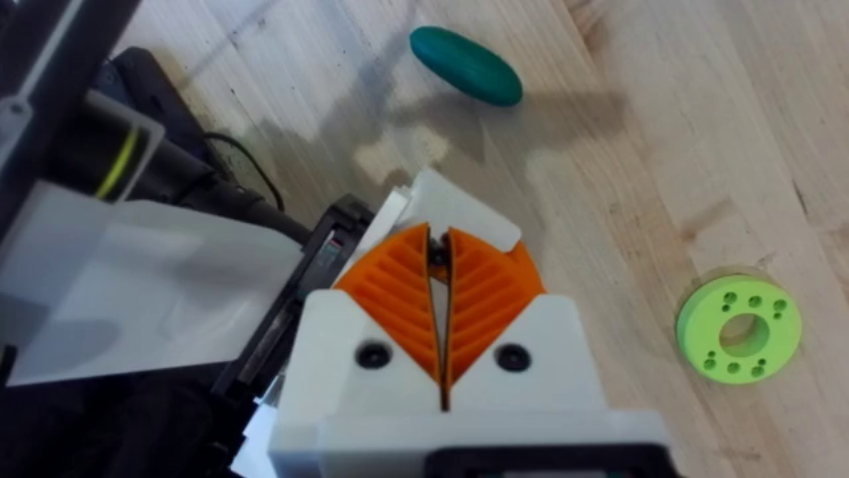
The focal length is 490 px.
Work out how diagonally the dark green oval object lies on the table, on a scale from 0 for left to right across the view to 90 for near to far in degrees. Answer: 25
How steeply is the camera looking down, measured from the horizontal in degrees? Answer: 75
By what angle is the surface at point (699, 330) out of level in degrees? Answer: 3
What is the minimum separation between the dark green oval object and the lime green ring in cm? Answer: 20.5
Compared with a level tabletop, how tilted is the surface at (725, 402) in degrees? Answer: 0
